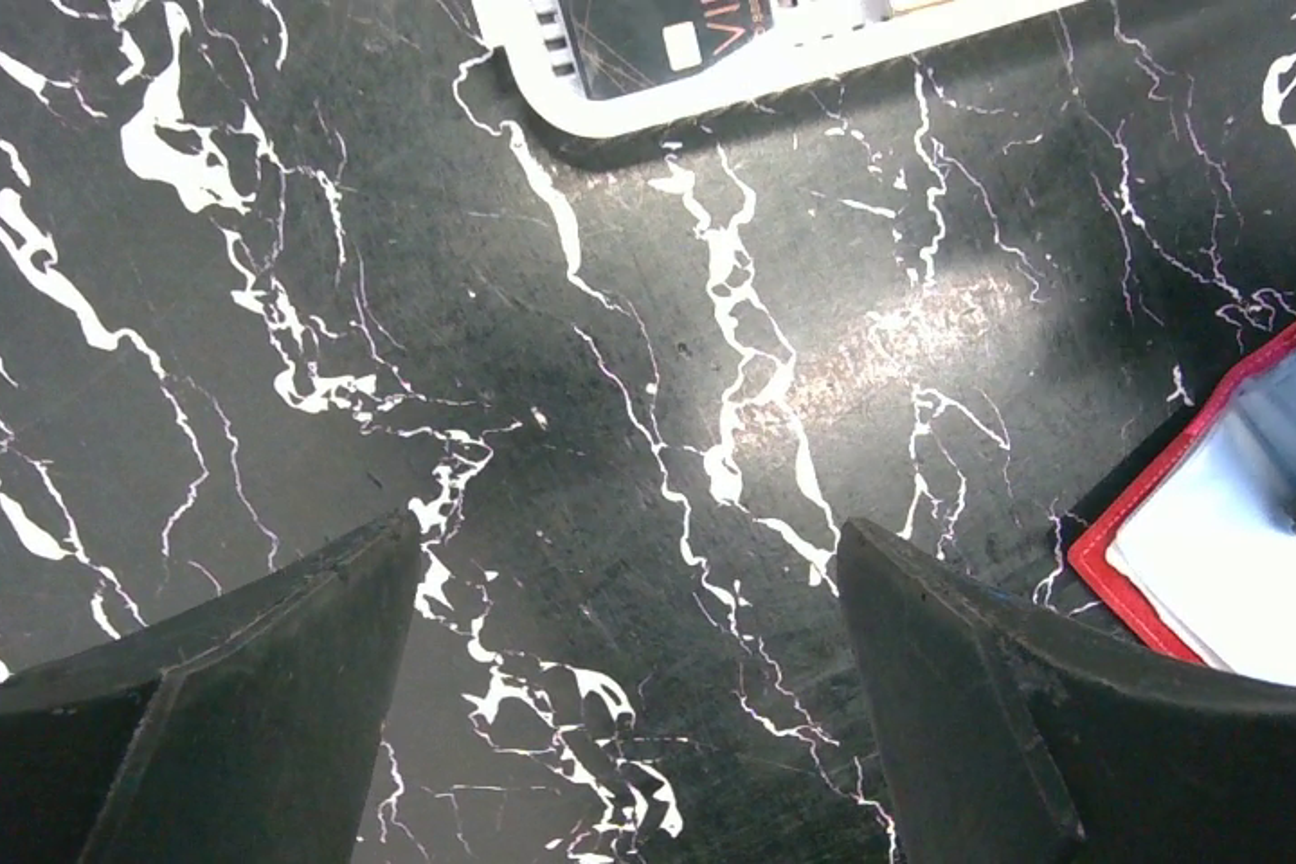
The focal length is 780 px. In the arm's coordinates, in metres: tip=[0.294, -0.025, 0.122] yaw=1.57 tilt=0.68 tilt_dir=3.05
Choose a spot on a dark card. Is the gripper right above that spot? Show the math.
Dark card: pixel (647, 44)
Going straight down, the gripper lands at: (601, 426)
Error right in the image ≈ 0.012 m
Error up in the image ≈ 0.110 m
Image right, in the arm's axes = (cos(yaw), sin(yaw)) = (cos(1.57), sin(1.57)) = (0.001, 1.000)
Image up, in the arm's axes = (-sin(yaw), cos(yaw)) = (-1.000, 0.001)
Move = error right × image right + error up × image up = 0.012 × (0.001, 1.000) + 0.110 × (-1.000, 0.001) = (-0.110, 0.012) m
Target = tip + move = (0.294, -0.025) + (-0.110, 0.012) = (0.184, -0.013) m
Length of the move = √((-0.110)² + 0.012²) = 0.111 m
Lined up (within 0.02 m)? 0.111 ≥ 0.02, so no
